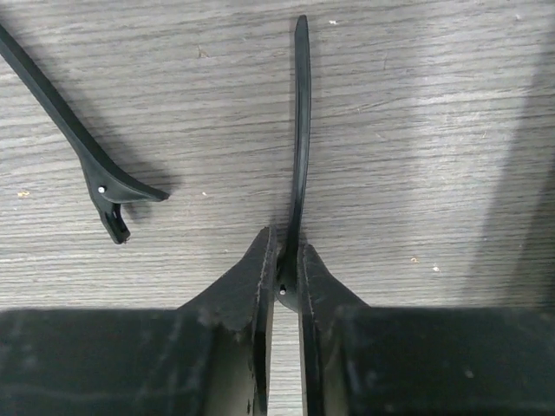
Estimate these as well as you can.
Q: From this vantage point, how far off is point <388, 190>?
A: About 14.2 centimetres.
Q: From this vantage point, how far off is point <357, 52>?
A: About 12.6 centimetres.
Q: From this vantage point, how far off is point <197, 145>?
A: About 14.4 centimetres.
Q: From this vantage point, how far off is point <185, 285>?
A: About 16.7 centimetres.
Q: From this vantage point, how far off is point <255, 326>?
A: About 6.9 centimetres.
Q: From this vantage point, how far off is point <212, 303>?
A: About 8.7 centimetres.
